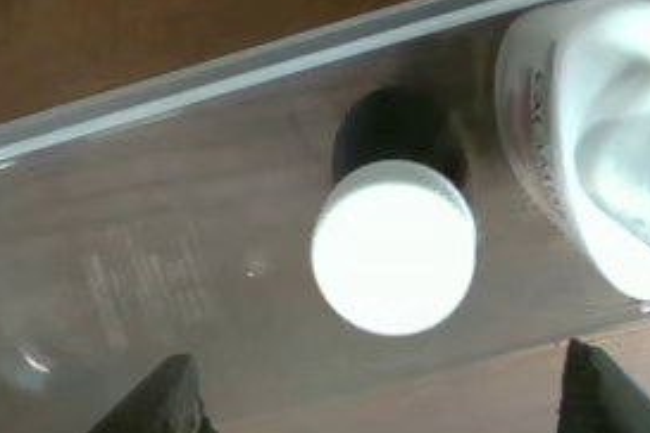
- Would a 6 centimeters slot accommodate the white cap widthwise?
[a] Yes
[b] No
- [a] Yes
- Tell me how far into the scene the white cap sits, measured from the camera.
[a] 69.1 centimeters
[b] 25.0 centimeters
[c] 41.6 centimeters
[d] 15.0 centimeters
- [d] 15.0 centimeters
